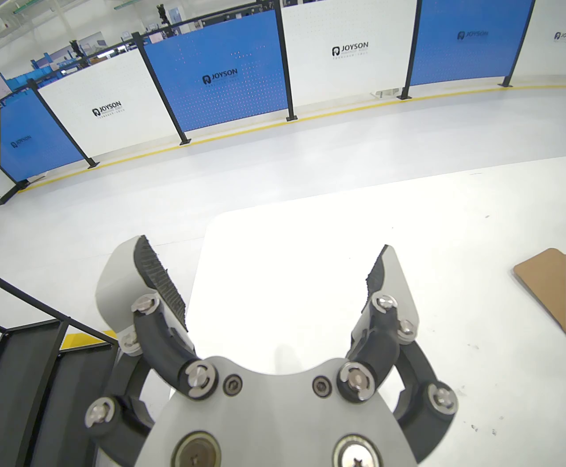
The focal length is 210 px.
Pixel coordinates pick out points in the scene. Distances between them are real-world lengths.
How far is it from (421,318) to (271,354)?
211 millimetres

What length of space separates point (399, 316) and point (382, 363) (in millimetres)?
24

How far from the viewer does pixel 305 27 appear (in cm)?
202.6

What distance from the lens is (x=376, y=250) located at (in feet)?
1.198

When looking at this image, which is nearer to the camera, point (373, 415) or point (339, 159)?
point (373, 415)

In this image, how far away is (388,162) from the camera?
170.5 cm

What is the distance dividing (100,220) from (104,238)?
1.021 ft

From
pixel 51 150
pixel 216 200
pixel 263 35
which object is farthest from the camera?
pixel 51 150

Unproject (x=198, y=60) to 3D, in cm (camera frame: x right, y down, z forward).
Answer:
(-83.3, -192.4, 217.1)

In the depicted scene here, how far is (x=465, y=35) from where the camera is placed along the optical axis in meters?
2.040

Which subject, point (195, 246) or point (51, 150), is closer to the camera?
point (195, 246)

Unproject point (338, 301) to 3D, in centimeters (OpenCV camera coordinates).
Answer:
(9.5, 9.3, 31.7)

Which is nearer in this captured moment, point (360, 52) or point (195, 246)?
point (195, 246)

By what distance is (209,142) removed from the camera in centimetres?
266.2

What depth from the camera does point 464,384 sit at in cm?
22.5

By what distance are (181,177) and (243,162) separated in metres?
0.660

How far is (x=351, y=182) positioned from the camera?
1613 mm

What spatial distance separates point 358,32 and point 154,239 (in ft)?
9.411

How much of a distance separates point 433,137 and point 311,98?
144.0 centimetres

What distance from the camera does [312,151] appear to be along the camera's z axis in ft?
6.661

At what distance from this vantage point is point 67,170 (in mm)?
2820

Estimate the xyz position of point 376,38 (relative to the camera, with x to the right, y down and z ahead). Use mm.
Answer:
(1075, -2156, 2112)

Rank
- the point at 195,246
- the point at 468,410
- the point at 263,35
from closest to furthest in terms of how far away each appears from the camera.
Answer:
the point at 468,410 < the point at 195,246 < the point at 263,35
